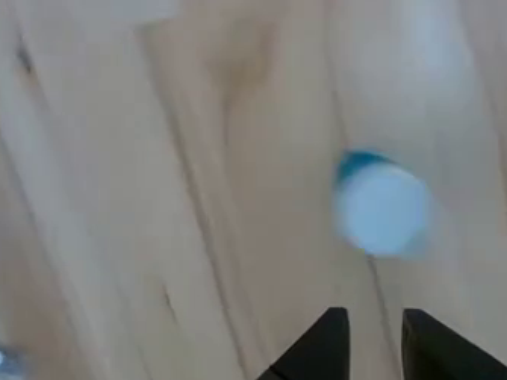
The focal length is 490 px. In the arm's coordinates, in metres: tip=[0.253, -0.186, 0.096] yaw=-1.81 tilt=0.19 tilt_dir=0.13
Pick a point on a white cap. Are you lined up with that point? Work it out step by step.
White cap: at (383, 209)
Spot straight below the gripper: (370, 242)
Gap right in the image ≈ 0.001 m
Gap up in the image ≈ 0.025 m
Image right, in the arm's axes = (cos(yaw), sin(yaw)) = (cos(-1.81), sin(-1.81)) = (-0.237, -0.972)
Image up, in the arm's axes = (-sin(yaw), cos(yaw)) = (0.972, -0.237)
Move = gap right × image right + gap up × image up = 0.001 × (-0.237, -0.972) + 0.025 × (0.972, -0.237) = (0.024, -0.007) m
Target = tip + move = (0.253, -0.186) + (0.024, -0.007) = (0.277, -0.193) m
Distance to move = √(0.024² + (-0.007)²) = 0.025 m
Lined up (within 0.02 m)? 0.025 ≥ 0.02, so no
